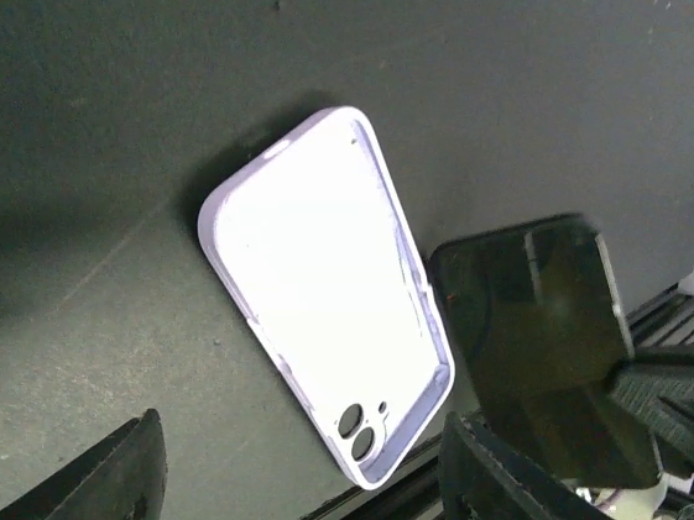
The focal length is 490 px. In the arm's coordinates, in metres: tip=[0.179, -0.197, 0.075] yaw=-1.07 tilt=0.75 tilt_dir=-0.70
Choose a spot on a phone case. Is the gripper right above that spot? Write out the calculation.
Phone case: at (304, 235)
Spot straight below the gripper: (154, 352)
Error right in the image ≈ 0.056 m
Error up in the image ≈ 0.032 m
Image right, in the arm's axes = (cos(yaw), sin(yaw)) = (cos(-1.07), sin(-1.07)) = (0.480, -0.877)
Image up, in the arm's axes = (-sin(yaw), cos(yaw)) = (0.877, 0.480)
Move = error right × image right + error up × image up = 0.056 × (0.480, -0.877) + 0.032 × (0.877, 0.480) = (0.055, -0.034) m
New position = tip + move = (0.179, -0.197) + (0.055, -0.034) = (0.234, -0.231) m
Distance to move = √(0.055² + (-0.034)²) = 0.065 m
Lined up (within 0.02 m)? 0.065 ≥ 0.02, so no
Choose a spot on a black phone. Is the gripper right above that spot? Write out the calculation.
Black phone: at (530, 309)
Spot straight below the gripper: (154, 352)
Error right in the image ≈ 0.150 m
Error up in the image ≈ -0.003 m
Image right, in the arm's axes = (cos(yaw), sin(yaw)) = (cos(-1.07), sin(-1.07)) = (0.480, -0.877)
Image up, in the arm's axes = (-sin(yaw), cos(yaw)) = (0.877, 0.480)
Move = error right × image right + error up × image up = 0.150 × (0.480, -0.877) + (-0.003) × (0.877, 0.480) = (0.069, -0.133) m
New position = tip + move = (0.179, -0.197) + (0.069, -0.133) = (0.248, -0.330) m
Distance to move = √(0.069² + (-0.133)²) = 0.150 m
Lined up (within 0.02 m)? 0.150 ≥ 0.02, so no
